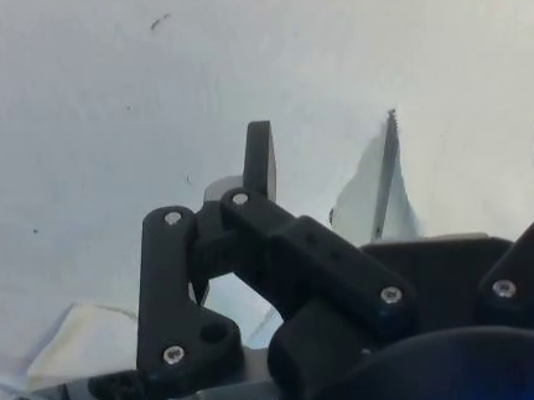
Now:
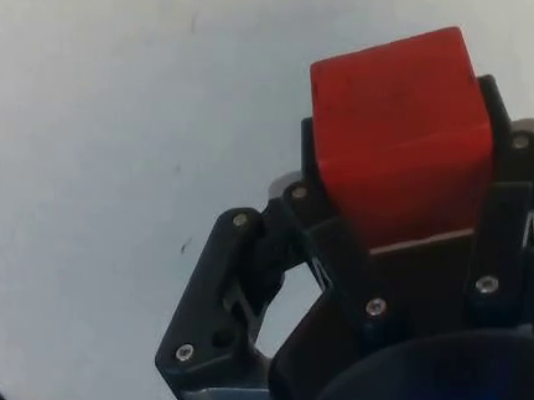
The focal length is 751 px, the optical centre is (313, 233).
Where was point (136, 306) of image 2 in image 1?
[66, 88]
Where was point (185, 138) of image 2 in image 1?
out of view
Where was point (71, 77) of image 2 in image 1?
out of view
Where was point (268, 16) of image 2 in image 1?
out of view
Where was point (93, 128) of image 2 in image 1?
out of view
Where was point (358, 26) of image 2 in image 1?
out of view
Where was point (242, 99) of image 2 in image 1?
out of view
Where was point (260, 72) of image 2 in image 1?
out of view
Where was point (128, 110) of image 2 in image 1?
out of view
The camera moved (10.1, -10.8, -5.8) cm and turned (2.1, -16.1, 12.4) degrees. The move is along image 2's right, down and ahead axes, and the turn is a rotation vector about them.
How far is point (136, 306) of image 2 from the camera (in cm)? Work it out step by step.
Same point in image 1: (66, 88)
Lens distortion: small
With the camera's turn undone = (66, 88) rotated by (-2.1, 16.1, -12.4) degrees = (264, 154)
Shift in y = 154 - 306 = -152 px
Pixels from centre = 154 - 233 = -79 px
Depth = (focal length · move down - pixels from centre · move ahead) / shift = (751 · (-10.8) - (-79) · (-5.8)) / (-152) = (-8110.8 - 458.2) / (-152) = -8569 / (-152) = 56.4 cm
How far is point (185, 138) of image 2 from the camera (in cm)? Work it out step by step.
Same point in image 1: out of view, so can't triangulate
Depth ≈ 45.3 cm
